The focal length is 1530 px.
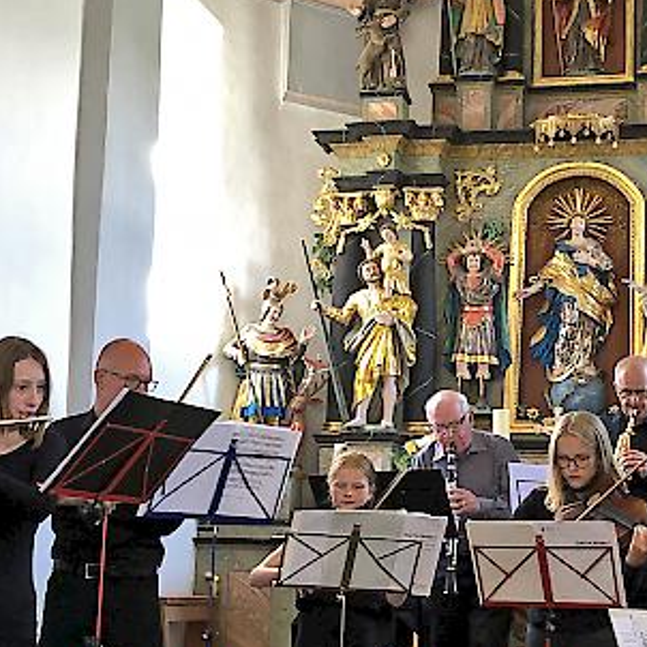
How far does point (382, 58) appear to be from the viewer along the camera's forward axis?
11353 millimetres

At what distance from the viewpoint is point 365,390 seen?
10.7 meters

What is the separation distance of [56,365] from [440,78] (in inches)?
217

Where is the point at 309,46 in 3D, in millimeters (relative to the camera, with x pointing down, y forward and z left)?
(-2084, 11649, 101)

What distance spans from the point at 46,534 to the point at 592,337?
5411 millimetres

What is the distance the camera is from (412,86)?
12.0m

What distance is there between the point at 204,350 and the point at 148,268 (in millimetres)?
2500

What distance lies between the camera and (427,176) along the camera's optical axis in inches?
438

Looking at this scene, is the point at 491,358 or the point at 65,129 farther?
the point at 491,358

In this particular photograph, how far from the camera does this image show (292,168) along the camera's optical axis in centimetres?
1141

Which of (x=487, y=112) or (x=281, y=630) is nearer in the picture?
(x=281, y=630)

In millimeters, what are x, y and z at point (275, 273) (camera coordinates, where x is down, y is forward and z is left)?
(-362, 11118, 347)

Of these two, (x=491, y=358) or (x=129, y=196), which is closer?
(x=129, y=196)

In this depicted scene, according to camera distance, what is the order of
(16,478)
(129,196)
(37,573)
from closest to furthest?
(16,478), (37,573), (129,196)

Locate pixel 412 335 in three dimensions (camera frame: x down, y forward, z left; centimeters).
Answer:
(8, 1083, -63)

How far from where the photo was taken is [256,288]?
10905mm

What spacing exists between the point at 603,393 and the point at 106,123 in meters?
4.67

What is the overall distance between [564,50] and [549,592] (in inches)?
287

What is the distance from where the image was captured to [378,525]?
15.9ft

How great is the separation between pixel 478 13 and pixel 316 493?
13.1 feet

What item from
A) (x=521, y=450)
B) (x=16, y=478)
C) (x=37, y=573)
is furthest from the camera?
(x=521, y=450)

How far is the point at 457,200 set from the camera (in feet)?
36.9

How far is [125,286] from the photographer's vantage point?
7513mm
